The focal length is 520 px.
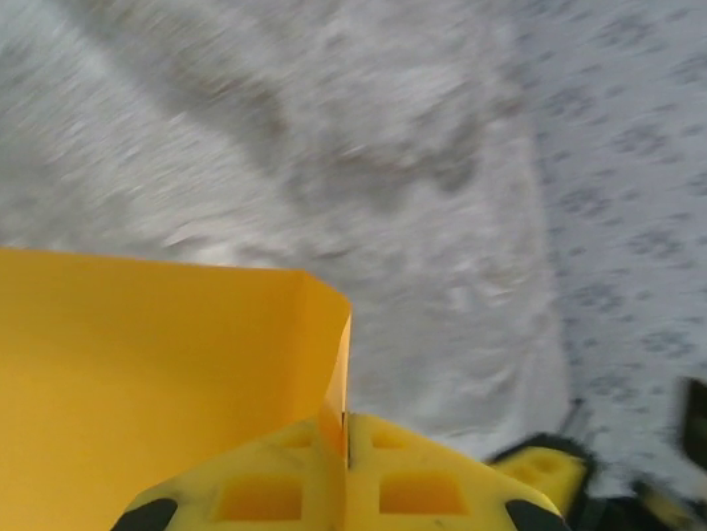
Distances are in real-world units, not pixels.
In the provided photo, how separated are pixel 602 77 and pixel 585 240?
18.3 centimetres

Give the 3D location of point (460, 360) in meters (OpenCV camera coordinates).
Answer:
(0.084, 0.074, 0.415)

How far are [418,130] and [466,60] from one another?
0.123m

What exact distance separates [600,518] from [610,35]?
50.6cm

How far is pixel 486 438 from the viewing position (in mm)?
442

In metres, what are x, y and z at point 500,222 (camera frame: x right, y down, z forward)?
(0.139, -0.041, 0.497)

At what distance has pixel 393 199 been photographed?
35.3 centimetres

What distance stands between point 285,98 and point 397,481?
0.795 feet

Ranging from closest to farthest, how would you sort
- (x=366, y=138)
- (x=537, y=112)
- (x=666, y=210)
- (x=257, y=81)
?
(x=257, y=81) → (x=366, y=138) → (x=666, y=210) → (x=537, y=112)

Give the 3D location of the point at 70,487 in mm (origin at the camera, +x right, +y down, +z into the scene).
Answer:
(-89, 70, 161)

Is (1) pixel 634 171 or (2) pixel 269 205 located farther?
(1) pixel 634 171

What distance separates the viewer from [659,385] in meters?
0.613

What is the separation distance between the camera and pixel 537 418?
1.761 ft

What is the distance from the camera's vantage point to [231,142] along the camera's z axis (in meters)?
0.246

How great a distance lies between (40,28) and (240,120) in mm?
93

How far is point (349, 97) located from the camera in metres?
0.322

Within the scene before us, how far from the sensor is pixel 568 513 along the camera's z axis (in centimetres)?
22.9

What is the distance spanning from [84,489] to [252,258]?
122mm

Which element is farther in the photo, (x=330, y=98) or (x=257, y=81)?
(x=330, y=98)

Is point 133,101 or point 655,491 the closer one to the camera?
point 133,101

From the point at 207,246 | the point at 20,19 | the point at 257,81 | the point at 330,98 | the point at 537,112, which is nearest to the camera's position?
the point at 20,19

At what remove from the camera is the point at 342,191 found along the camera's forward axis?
31.1cm

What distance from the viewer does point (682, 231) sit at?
562 millimetres
